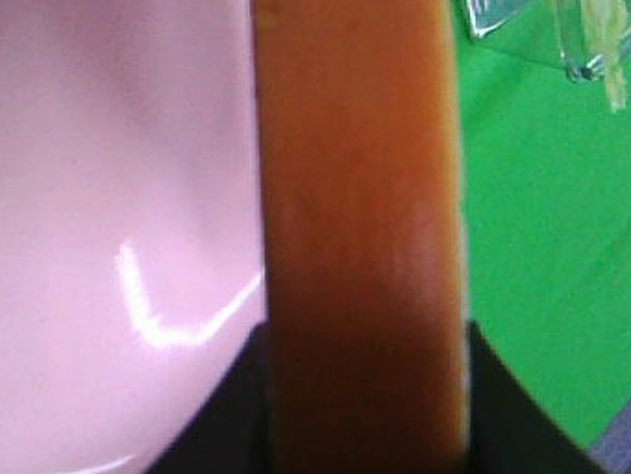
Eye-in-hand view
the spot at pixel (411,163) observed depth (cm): 7.4
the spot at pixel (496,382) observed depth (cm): 9.9
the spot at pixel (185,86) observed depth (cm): 23.0
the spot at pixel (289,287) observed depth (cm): 7.5
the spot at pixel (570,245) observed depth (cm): 39.2
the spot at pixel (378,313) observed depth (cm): 7.6
